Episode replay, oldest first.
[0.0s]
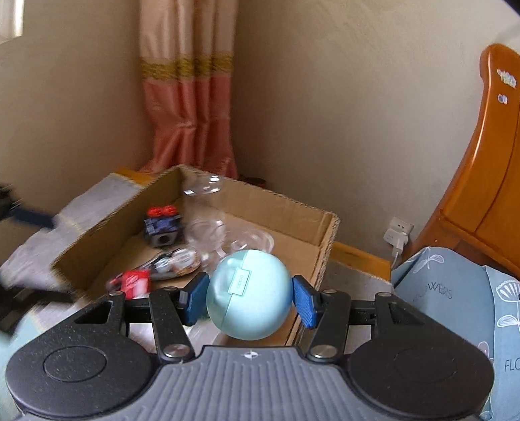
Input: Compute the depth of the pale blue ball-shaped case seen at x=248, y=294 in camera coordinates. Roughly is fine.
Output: approx. 120 millimetres
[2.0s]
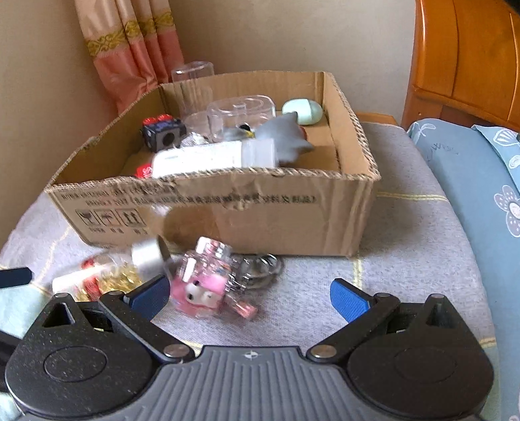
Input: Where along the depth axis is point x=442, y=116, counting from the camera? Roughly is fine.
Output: approx. 539 millimetres
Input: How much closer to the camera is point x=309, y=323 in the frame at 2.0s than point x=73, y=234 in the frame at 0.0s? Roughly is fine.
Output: 167 millimetres
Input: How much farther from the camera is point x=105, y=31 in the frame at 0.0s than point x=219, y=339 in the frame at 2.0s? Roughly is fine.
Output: 264 millimetres
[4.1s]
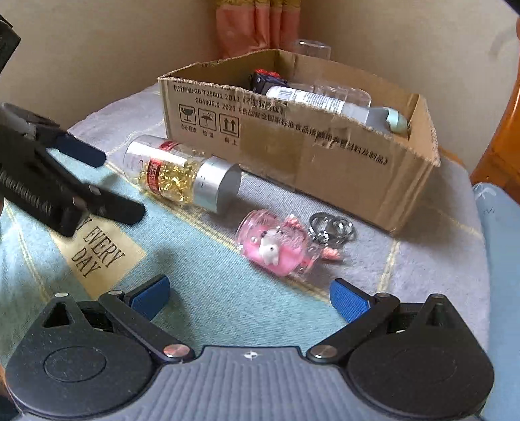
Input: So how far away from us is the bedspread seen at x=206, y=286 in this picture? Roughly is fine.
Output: approx. 151 millimetres
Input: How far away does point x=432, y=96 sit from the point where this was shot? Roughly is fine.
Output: approx. 625 millimetres
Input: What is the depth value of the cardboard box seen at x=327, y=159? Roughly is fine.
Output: approx. 176 millimetres
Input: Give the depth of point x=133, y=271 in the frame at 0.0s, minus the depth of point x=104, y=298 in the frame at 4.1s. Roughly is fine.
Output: 168 millimetres
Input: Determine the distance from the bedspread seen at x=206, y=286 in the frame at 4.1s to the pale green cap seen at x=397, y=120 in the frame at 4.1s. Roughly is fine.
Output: approx. 311 millimetres
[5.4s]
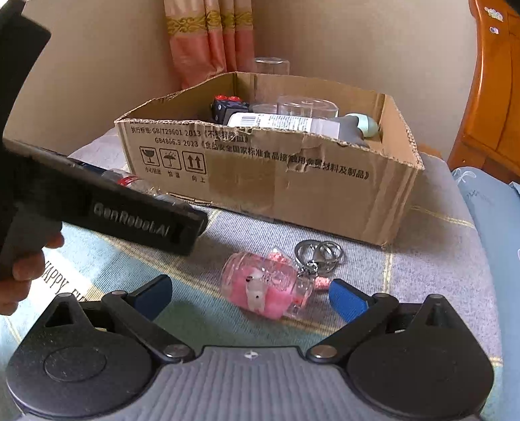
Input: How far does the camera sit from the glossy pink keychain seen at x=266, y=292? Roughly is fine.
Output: approx. 131 millimetres
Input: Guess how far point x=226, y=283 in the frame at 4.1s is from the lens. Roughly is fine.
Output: approx. 154 millimetres
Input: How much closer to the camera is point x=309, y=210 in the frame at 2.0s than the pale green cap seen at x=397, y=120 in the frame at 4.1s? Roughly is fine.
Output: 144 millimetres
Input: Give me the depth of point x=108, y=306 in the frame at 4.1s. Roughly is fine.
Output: approx. 71 millimetres
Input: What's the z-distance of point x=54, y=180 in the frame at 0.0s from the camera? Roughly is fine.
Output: approx. 476 millimetres
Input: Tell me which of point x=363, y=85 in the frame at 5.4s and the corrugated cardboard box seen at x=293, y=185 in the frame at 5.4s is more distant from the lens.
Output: point x=363, y=85 in the frame at 5.4s
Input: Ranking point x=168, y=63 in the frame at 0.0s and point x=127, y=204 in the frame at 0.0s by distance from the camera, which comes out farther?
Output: point x=168, y=63 in the frame at 0.0s
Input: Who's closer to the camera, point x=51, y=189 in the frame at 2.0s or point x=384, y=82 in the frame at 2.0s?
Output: point x=51, y=189 in the frame at 2.0s
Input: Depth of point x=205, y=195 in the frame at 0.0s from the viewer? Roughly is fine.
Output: approx. 383 millimetres
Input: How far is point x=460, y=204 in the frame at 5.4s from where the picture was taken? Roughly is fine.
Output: approx. 232 millimetres
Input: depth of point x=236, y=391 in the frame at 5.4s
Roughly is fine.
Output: approx. 42 millimetres
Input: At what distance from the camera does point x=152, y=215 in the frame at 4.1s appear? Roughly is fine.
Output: approx. 187 millimetres
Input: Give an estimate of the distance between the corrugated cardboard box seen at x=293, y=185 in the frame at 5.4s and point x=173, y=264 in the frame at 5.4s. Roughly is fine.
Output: approx. 102 millimetres
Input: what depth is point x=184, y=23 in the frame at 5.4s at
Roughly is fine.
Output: approx. 507 millimetres
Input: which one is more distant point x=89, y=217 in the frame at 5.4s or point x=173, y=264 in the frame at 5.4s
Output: point x=173, y=264 in the frame at 5.4s
